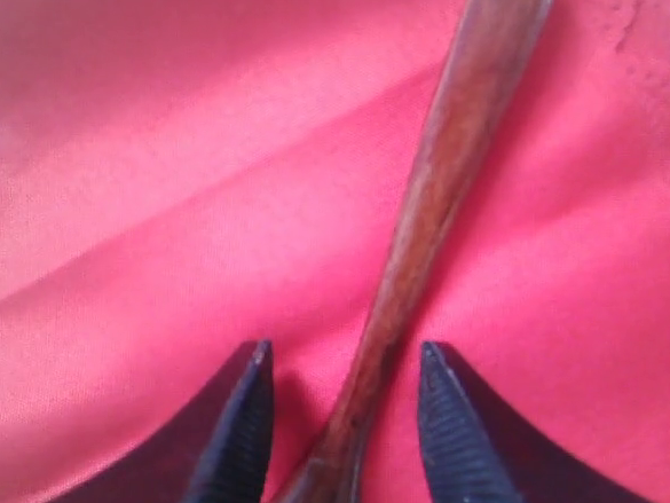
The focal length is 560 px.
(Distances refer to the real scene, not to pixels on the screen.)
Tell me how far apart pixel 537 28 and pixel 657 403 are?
0.284ft

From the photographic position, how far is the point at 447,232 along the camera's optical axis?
0.118 metres

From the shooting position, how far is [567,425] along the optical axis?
0.130 m

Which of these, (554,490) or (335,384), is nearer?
(554,490)

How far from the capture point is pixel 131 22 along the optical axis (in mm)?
115

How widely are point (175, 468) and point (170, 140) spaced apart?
0.071 metres

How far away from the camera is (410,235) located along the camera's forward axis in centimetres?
11.9

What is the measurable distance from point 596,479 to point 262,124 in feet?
0.285

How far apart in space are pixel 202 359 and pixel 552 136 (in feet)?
0.295

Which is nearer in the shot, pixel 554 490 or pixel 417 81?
pixel 554 490

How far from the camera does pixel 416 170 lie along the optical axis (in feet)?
0.383

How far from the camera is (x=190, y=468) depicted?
7.2 centimetres

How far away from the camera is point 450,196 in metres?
0.116

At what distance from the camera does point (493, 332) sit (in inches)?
4.96

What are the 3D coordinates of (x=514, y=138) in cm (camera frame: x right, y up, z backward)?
(3.7, 2.3, -11.6)

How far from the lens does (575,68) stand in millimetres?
111

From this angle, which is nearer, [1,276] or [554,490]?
[554,490]

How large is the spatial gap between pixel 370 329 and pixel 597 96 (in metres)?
0.067

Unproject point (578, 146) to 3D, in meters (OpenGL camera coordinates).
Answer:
(0.050, 0.022, -0.115)

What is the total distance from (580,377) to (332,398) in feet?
0.182

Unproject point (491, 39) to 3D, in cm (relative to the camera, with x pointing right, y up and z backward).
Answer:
(3.0, 4.0, -10.5)
